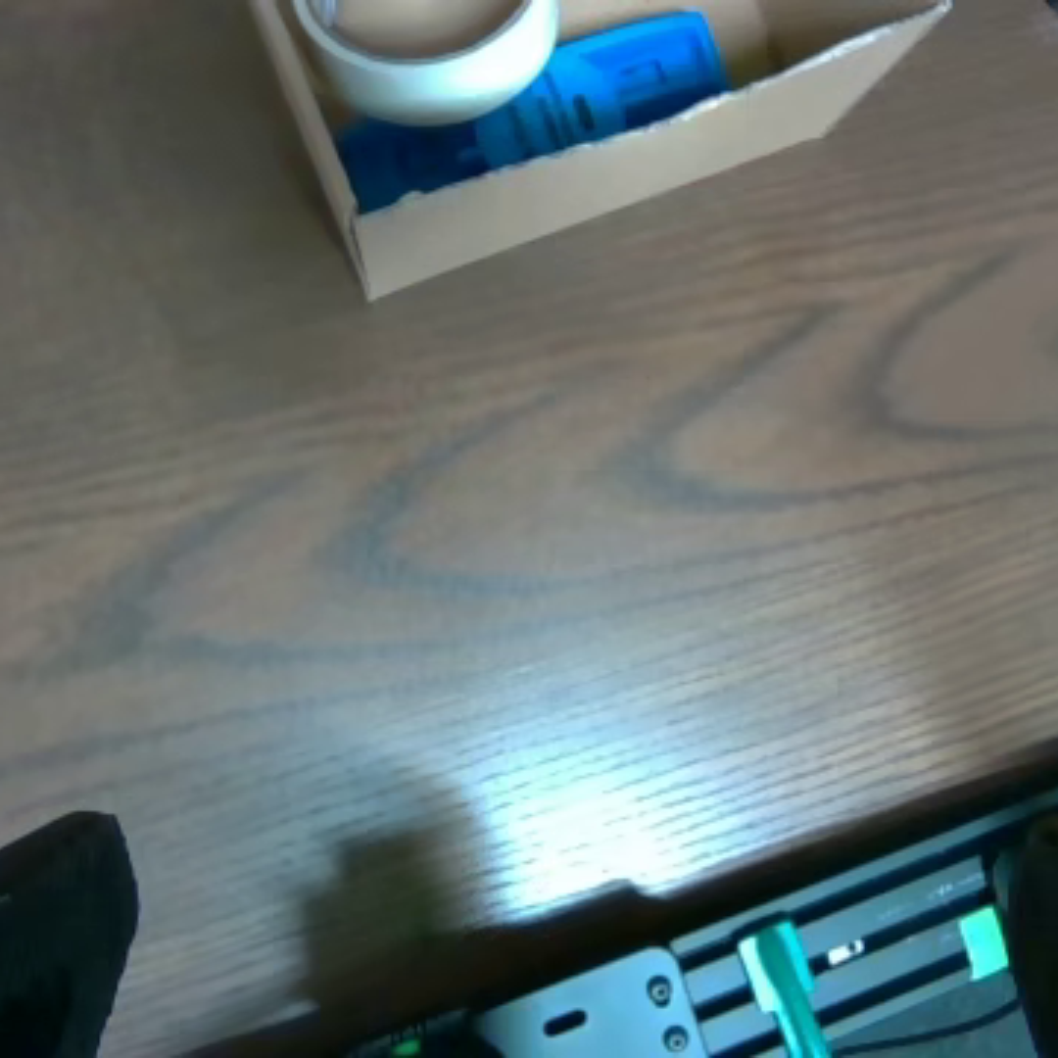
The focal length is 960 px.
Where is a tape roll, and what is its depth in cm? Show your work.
Pixel: (448, 89)
Endpoints: (321, 63), (545, 63)
Apparent size = 545 − 321 = 224 px
Actual size ≈ 7.4 cm
Depth = focal length × actual size / apparent size = 960 × 7.4 / 224 = 31.7 cm
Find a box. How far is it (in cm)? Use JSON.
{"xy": [768, 119], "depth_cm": 32.2}
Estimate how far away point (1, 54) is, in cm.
33.7
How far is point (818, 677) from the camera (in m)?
0.38
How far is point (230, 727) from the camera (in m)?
0.35
